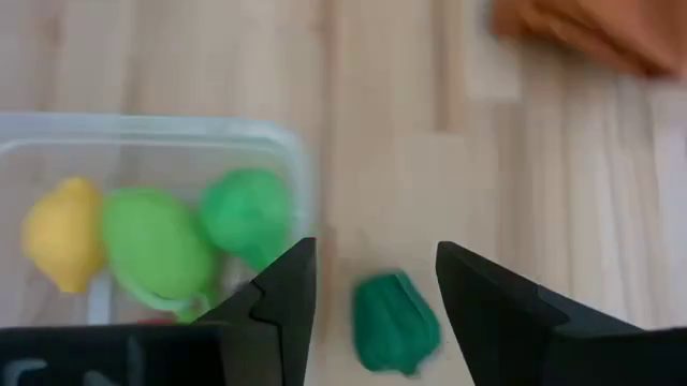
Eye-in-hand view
the spot at [468, 298] z-depth = 8.6 cm
camera-nearest of the spot at [234, 359] and the spot at [658, 197] = the spot at [234, 359]
range to the spot at [76, 283] = 18.3 cm
the spot at [386, 171] distance from viewpoint = 23.4 cm
est. distance the spot at [478, 78] to the spot at [386, 171] = 9.7 cm
depth at the spot at [478, 78] = 24.8 cm
the spot at [76, 283] to the spot at [468, 160] straight line = 24.5 cm
